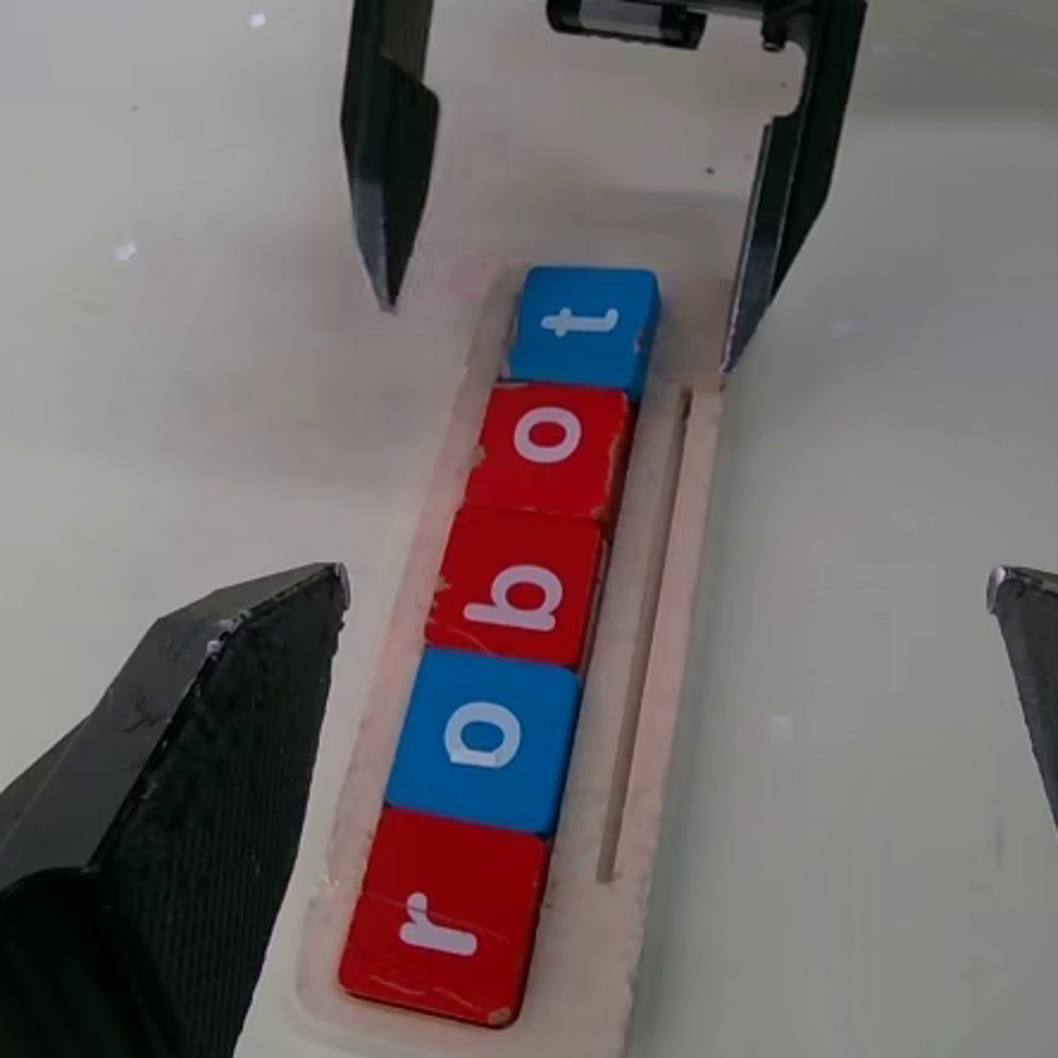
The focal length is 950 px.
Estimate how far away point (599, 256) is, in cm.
23.5
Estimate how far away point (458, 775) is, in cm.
17.1
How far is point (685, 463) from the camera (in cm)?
20.2
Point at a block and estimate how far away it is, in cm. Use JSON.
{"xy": [482, 751], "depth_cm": 17.3}
